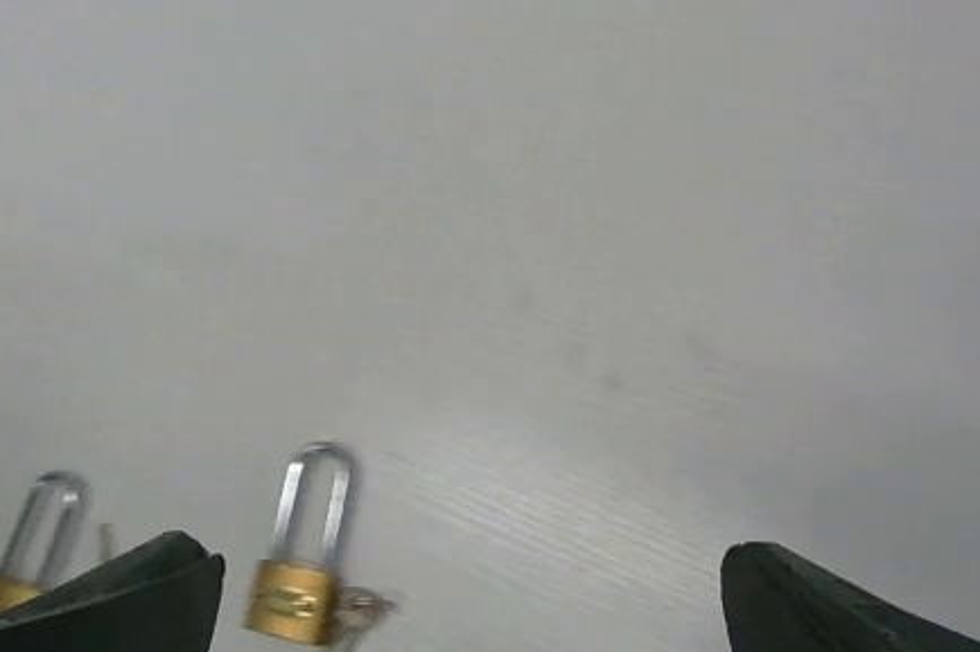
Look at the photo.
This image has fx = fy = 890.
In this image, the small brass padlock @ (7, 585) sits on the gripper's left.
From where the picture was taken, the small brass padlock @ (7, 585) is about 35.9 cm away.
